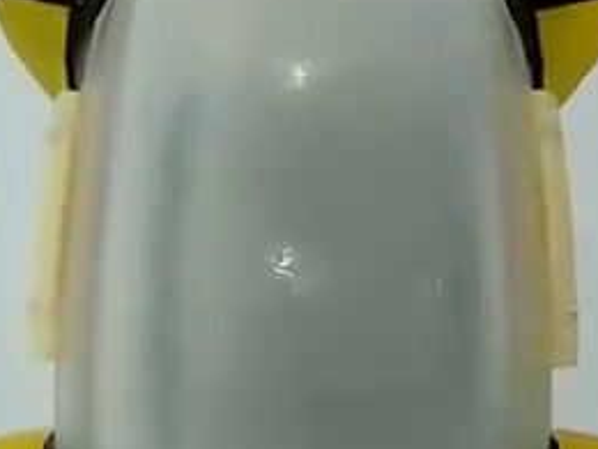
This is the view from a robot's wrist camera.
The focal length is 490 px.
How far back from point (72, 35) is point (592, 215) along the optical axis?
Answer: 0.060 meters
what depth is point (571, 109) at
Answer: 0.177 meters
Compute the depth of point (47, 104) in camera coordinates.
Answer: 0.189 meters
hey which is further back, point (63, 14) or point (24, 341)
Answer: point (24, 341)
